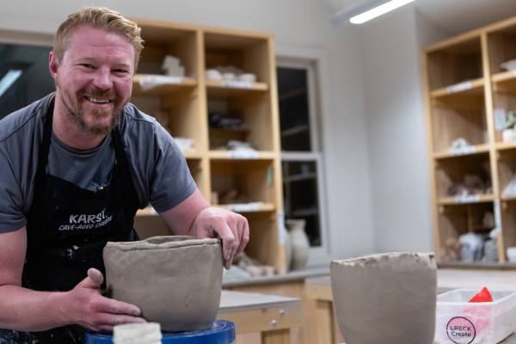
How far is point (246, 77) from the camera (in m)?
4.324
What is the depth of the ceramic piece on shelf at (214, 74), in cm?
420.7
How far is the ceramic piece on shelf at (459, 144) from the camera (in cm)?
453.1
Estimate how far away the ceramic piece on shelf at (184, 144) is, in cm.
402.7
